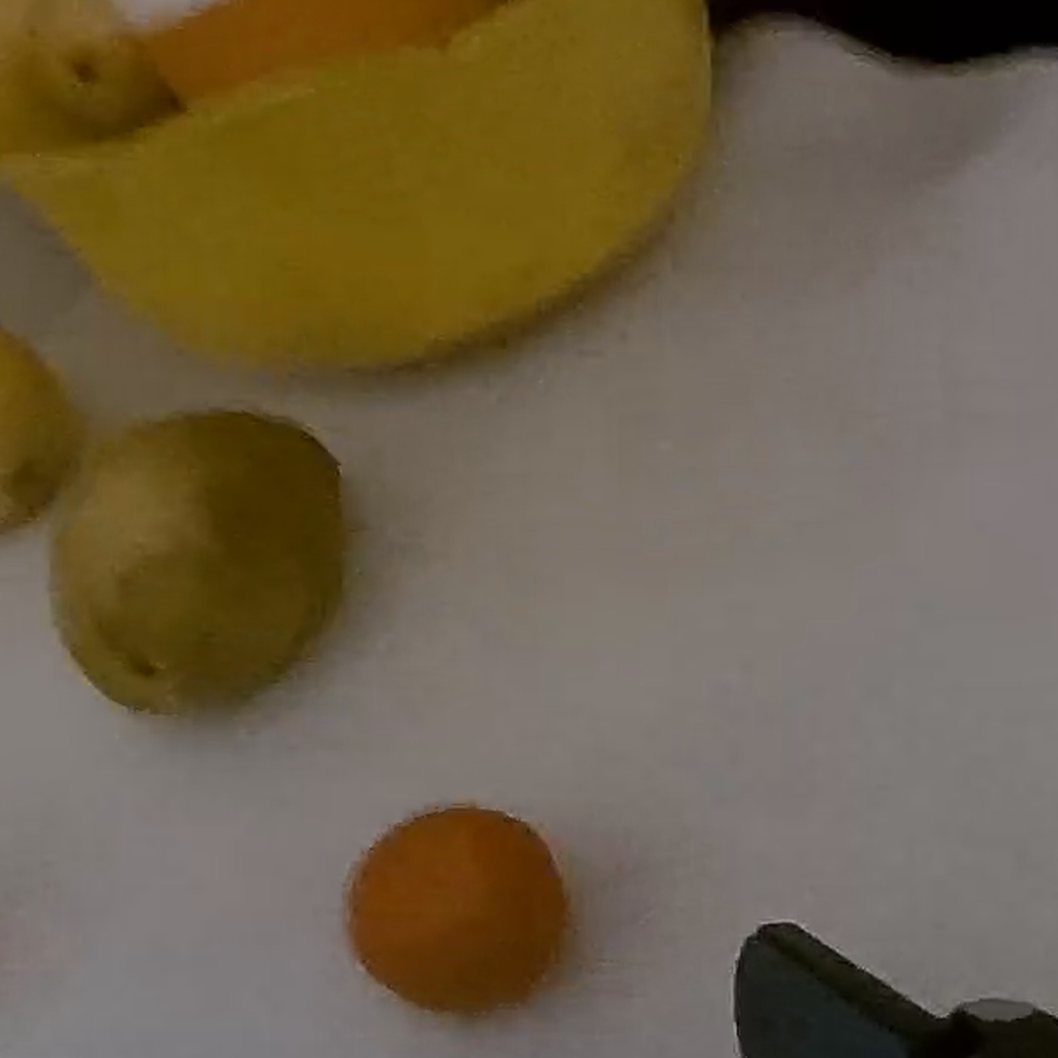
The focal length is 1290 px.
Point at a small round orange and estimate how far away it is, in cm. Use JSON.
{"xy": [457, 911], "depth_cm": 18.9}
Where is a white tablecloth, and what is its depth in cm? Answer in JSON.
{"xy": [1029, 567], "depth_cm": 21.2}
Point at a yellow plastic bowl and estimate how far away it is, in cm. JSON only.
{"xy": [392, 222], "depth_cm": 25.1}
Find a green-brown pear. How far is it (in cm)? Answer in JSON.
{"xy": [198, 562], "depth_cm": 23.2}
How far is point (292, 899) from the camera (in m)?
0.229
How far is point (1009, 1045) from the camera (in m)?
0.082
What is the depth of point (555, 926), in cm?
19.2
